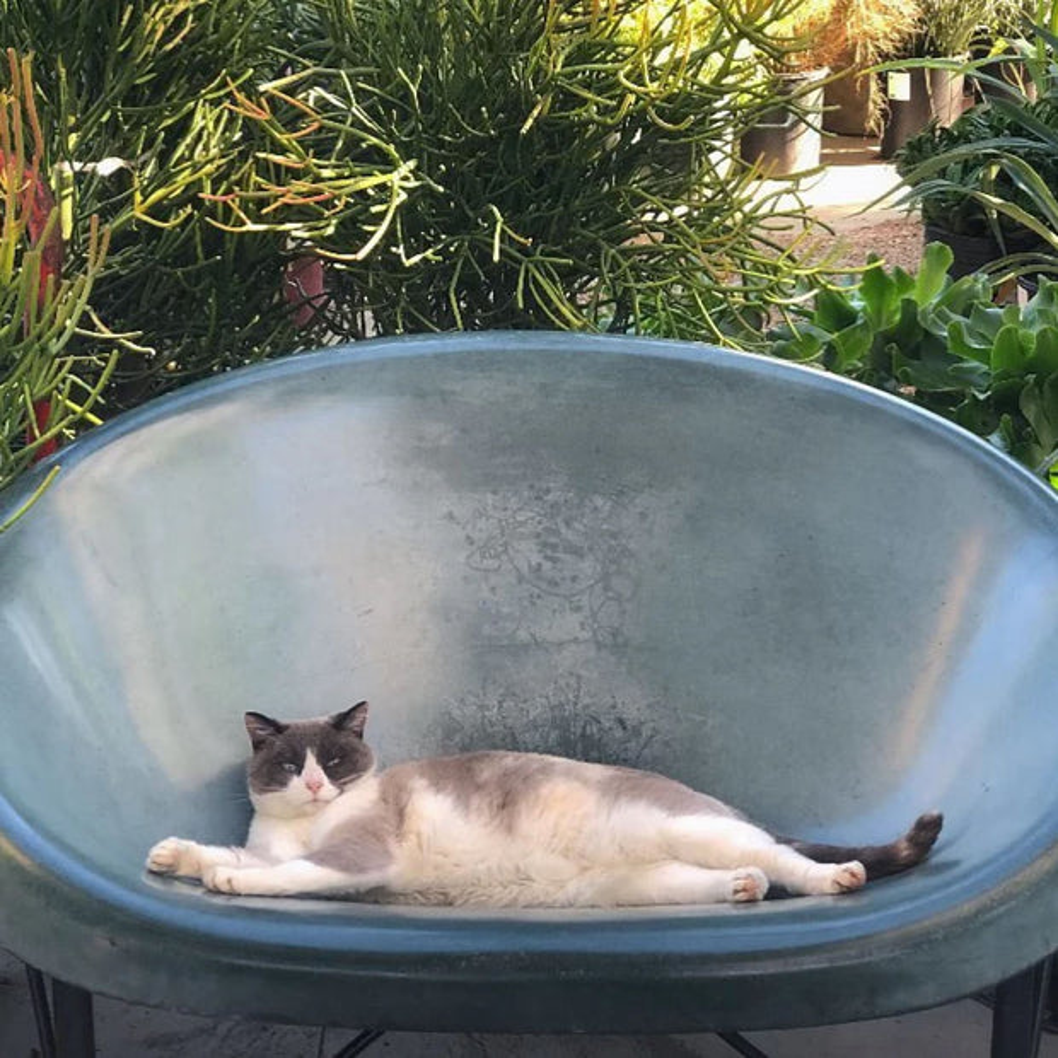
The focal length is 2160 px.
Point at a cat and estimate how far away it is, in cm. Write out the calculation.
Pixel: (502, 831)
Edge pixels: (168, 838), (918, 859)
Span in pixels = √((918 - 168)² + (859 - 838)²) = 750 px
Real span ≈ 67.2 cm
Distance from the camera = focal length · real span / span in pixels = 2160 · 67.2 / 750 = 193.5 cm
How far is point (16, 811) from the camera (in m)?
1.605
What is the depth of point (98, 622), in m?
1.950
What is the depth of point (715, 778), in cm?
216.6
